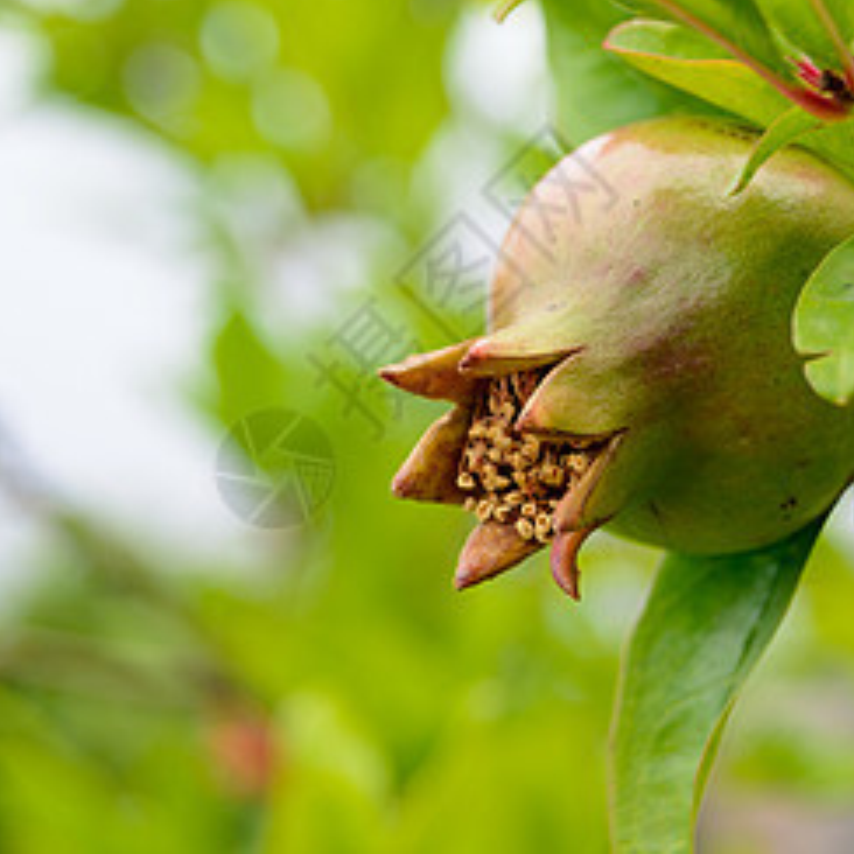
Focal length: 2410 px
the dried sepal located at <435, 376> camera range: 13.6 inches
camera range to the narrow leaf located at <764, 106>: 13.4 inches
depth reading for the surface at <831, 124>: 13.4 inches
the unripe green pomegranate observed depth: 13.3 inches
the surface at <523, 348> depth (from camera): 13.3 inches
viewer distance to the surface at <806, 484>: 13.6 inches
measured distance the dried sepal located at <435, 376> to the unripe green pomegranate located at <649, 358>: 1.2 inches
the surface at <775, 575> observed depth: 14.6 inches
